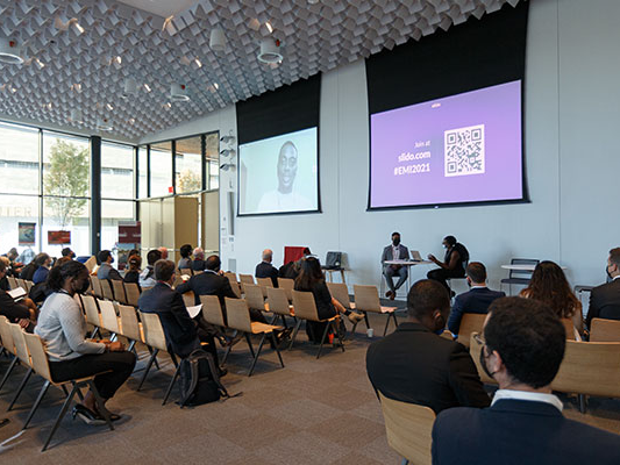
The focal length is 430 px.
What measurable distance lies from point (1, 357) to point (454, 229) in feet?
24.4

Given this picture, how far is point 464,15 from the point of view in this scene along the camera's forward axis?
736cm

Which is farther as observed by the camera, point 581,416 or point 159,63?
point 159,63

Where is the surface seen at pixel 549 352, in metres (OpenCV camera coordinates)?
(0.61, 0.31, 1.10)

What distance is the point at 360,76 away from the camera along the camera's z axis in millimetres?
9799

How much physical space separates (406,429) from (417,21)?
7.58 metres

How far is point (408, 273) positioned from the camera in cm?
857

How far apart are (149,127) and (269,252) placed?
9366 millimetres

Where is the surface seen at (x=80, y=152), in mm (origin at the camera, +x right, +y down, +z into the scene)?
(-7900, -2750, 14973)

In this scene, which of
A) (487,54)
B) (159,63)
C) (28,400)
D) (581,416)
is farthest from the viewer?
(159,63)

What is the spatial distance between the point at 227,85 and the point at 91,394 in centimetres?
914

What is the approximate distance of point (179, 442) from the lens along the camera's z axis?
3170mm

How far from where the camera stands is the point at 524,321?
1119mm

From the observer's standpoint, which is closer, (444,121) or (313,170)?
(444,121)

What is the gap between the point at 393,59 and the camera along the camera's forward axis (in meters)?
9.00

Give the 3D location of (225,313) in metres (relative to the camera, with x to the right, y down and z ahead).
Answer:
(-1.02, 0.97, 5.21)

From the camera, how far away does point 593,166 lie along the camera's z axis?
22.0 ft

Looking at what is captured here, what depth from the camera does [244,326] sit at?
4.75m

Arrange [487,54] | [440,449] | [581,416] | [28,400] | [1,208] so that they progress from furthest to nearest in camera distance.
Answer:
[1,208]
[487,54]
[28,400]
[581,416]
[440,449]

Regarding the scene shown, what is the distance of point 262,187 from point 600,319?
9.73 m

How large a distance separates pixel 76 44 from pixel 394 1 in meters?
6.25

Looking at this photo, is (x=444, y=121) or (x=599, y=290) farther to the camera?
(x=444, y=121)

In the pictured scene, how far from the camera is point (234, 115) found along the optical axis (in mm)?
12942
